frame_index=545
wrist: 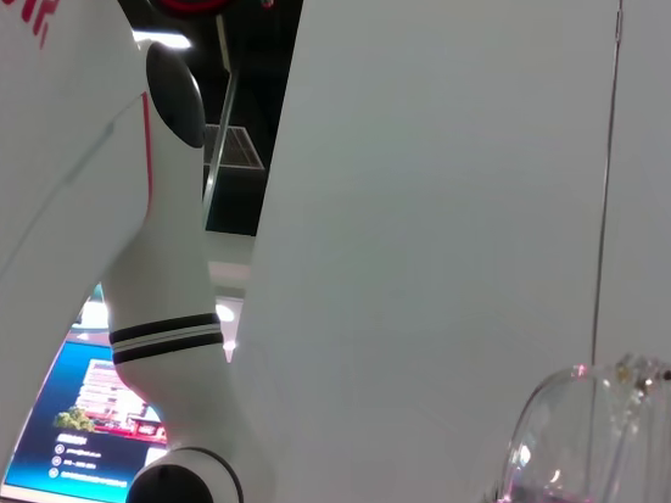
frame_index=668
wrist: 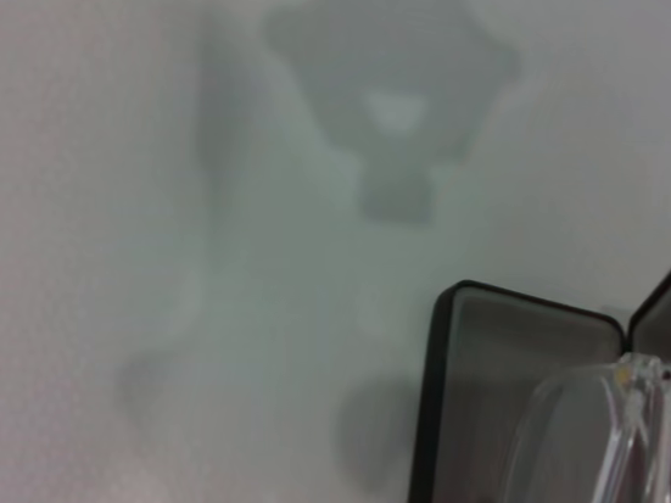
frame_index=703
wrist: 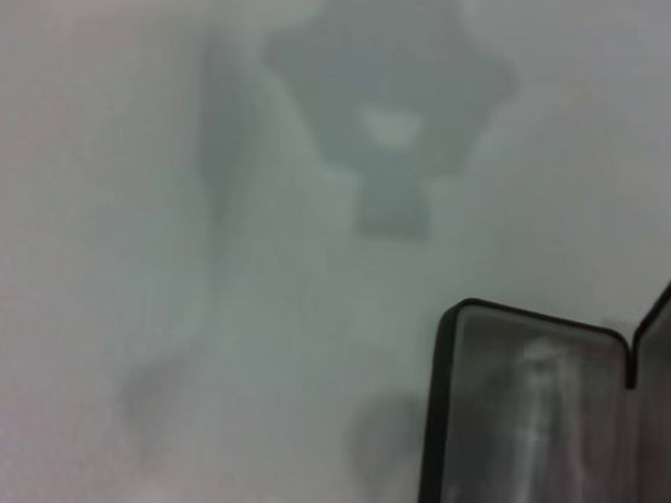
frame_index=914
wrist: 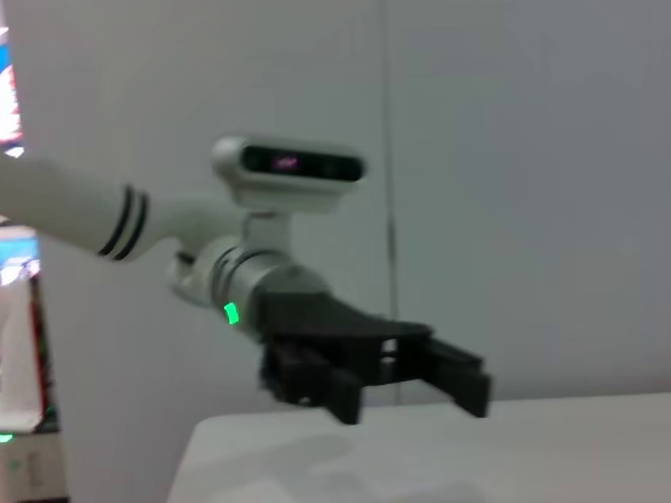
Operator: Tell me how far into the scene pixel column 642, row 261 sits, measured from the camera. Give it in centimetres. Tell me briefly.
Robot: Somewhere near 79.9 cm.
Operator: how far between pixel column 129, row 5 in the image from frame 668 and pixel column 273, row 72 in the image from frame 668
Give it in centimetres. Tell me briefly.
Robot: It comes to 5.2 cm.
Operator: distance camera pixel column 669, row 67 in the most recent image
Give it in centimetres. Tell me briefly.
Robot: It's 76.8 cm away.
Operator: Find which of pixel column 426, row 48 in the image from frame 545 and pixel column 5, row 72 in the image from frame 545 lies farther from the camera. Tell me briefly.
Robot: Pixel column 426, row 48 in the image from frame 545.
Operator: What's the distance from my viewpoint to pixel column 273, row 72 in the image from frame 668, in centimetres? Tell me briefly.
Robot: It's roughly 25.9 cm from the lens.
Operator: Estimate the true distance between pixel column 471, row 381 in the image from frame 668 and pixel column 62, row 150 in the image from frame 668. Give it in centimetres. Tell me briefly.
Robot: Estimated: 14.7 cm.
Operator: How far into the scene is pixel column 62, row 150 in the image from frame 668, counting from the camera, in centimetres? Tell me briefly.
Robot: Roughly 23.1 cm from the viewpoint.
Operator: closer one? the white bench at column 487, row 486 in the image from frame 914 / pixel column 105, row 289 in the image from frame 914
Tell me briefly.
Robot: The white bench at column 487, row 486 in the image from frame 914 is nearer.
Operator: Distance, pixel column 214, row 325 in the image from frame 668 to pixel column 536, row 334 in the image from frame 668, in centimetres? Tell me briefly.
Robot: It's about 10.4 cm.
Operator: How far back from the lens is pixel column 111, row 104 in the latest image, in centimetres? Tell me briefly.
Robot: Pixel column 111, row 104 in the latest image sits about 76.2 cm away.
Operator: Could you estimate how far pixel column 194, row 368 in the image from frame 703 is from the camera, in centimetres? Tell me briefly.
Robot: It's 23.0 cm away.
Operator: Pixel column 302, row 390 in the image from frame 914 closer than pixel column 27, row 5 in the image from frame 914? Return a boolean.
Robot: True
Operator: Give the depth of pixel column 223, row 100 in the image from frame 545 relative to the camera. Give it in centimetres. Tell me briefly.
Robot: About 267.2 cm.
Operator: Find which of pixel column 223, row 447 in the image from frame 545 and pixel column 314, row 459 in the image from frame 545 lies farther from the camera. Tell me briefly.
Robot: It's pixel column 314, row 459 in the image from frame 545.
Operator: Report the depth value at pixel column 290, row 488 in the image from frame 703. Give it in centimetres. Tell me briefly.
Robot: Somewhere near 22.7 cm.
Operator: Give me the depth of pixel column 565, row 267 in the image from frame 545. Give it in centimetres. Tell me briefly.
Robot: 78.0 cm or so.
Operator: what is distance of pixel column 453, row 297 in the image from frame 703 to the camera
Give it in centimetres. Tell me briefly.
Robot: It's about 25.9 cm away.
